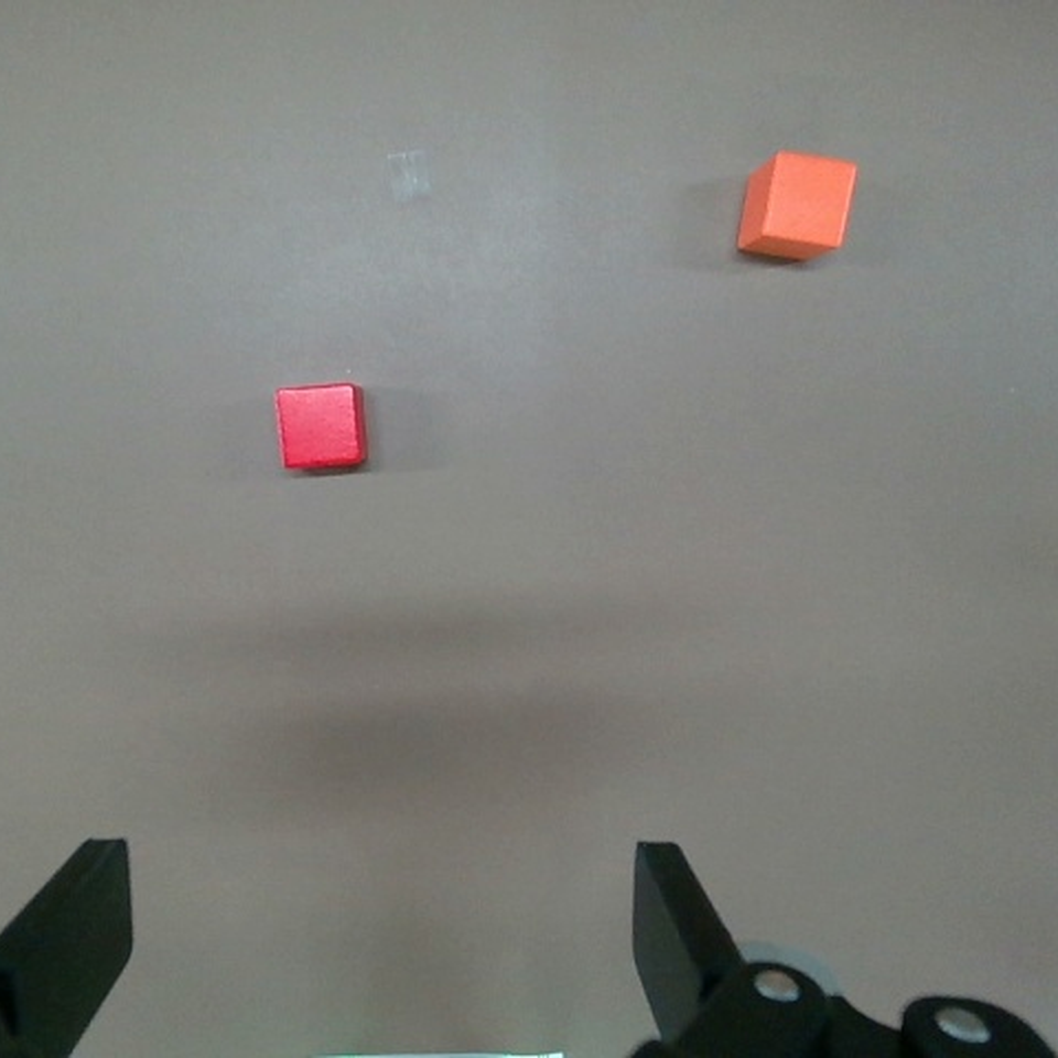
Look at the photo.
(1) width of the red block at (320, 426) more than 0.88 inches? Yes or no?
Solution: yes
(2) Does the orange block at (794, 203) have a width above 5 inches? Yes or no?
Solution: no
(3) Is the orange block at (794, 203) sitting left or right of the red block at (320, 426) in the photo?
Solution: right
(4) To be placed on the orange block at (794, 203), does the red block at (320, 426) have to go down or up in the frame?
Solution: up
